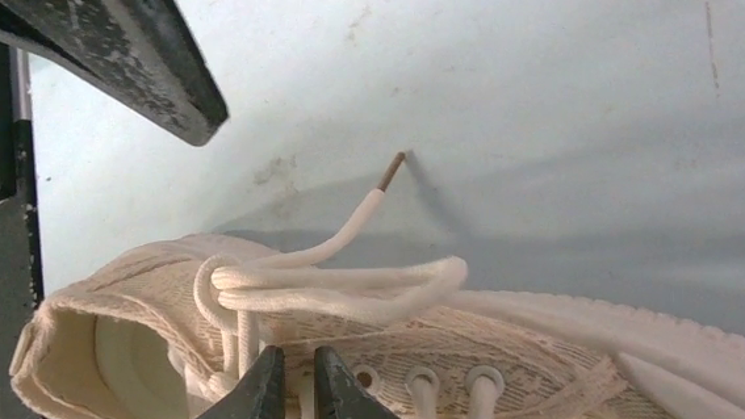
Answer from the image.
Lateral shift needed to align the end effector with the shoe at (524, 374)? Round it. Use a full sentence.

For the fingers to line up with the shoe at (524, 374), the hand should shift 5 cm right.

